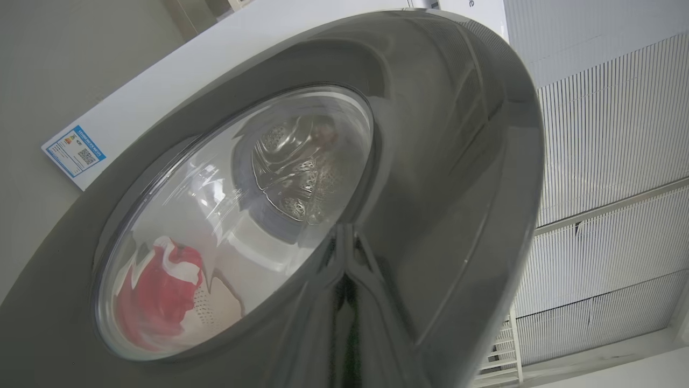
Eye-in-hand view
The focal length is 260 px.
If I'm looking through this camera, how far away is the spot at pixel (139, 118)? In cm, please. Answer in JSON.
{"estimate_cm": 40.3}
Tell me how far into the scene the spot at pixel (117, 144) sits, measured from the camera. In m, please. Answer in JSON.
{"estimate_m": 0.421}
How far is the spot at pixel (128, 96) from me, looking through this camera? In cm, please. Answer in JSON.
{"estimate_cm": 38.6}
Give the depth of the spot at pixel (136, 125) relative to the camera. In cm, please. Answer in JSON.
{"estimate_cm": 40.8}
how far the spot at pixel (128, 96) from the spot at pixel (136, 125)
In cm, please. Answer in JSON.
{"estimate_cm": 4.4}
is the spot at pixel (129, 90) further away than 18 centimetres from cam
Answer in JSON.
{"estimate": true}
